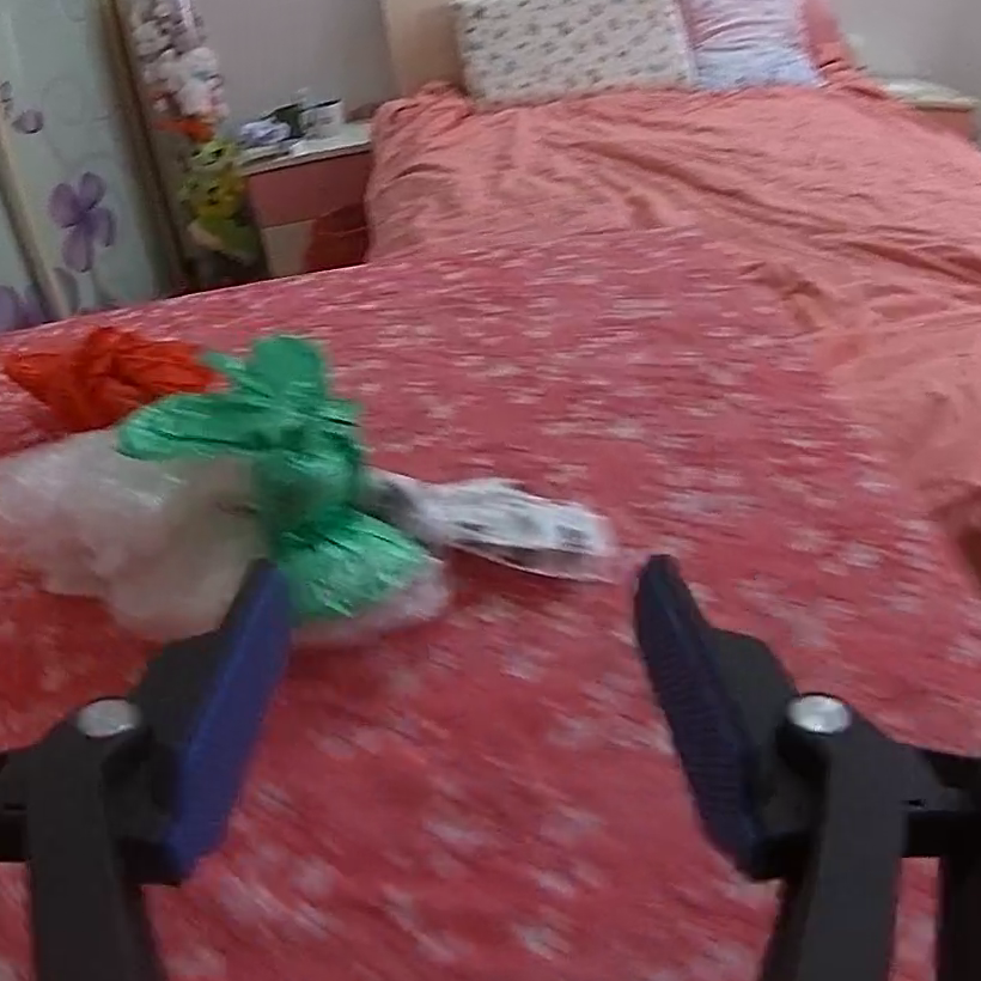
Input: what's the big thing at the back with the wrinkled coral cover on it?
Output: a bed
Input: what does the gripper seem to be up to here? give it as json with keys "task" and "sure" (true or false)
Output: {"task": "picking up or sorting crumpled plastic items", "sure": false}
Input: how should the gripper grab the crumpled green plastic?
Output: pinch the bunched-up part gently
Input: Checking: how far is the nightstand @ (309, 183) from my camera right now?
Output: 201.7 centimetres.
